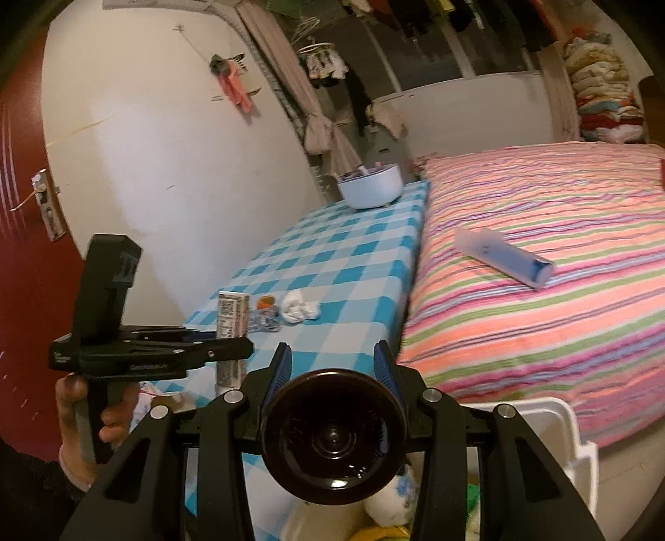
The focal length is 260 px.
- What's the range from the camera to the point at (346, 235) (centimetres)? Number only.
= 68.8
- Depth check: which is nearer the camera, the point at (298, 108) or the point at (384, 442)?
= point at (384, 442)
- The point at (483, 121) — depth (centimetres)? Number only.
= 191.3
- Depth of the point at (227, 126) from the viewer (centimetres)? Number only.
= 108.6
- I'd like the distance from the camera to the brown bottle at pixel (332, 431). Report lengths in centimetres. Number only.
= 7.4
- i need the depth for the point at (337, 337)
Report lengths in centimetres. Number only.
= 32.9
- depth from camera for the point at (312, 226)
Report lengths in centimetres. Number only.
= 94.1
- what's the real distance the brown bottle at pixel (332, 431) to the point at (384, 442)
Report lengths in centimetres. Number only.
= 1.8
